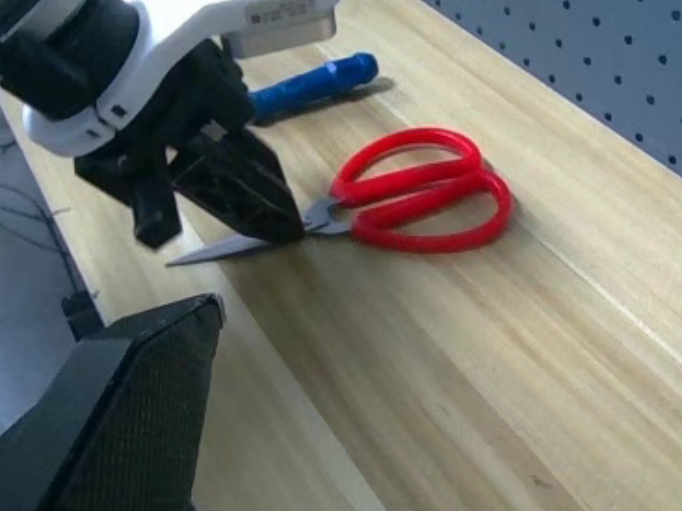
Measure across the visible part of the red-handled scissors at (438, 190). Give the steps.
Real size ≈ 8.9 cm
Endpoints: (331, 190), (508, 190)
Apparent size = 508 − 331 = 177 px
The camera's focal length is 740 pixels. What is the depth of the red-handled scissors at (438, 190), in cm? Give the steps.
Depth = focal length × real size ÷ apparent size = 740 × 8.9 ÷ 177 = 37.2 cm
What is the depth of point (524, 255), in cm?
34.8
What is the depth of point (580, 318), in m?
0.32
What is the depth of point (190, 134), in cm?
27.6
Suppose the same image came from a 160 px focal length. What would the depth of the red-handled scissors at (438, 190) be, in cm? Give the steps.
Depth = focal length × real size ÷ apparent size = 160 × 8.9 ÷ 177 = 8.0 cm
